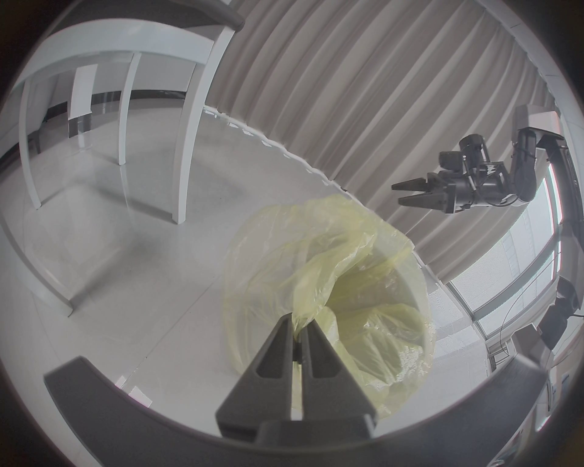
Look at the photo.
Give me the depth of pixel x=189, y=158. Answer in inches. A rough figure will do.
Somewhere near 10 inches.
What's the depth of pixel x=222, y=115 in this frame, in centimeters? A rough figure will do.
It's roughly 122 centimeters from the lens.
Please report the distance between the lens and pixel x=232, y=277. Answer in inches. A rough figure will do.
Estimated at 14 inches.
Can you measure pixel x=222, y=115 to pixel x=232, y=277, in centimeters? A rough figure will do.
The distance is about 160 centimeters.
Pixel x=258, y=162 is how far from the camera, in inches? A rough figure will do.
33 inches or so.
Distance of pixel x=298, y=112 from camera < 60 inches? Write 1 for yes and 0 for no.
1
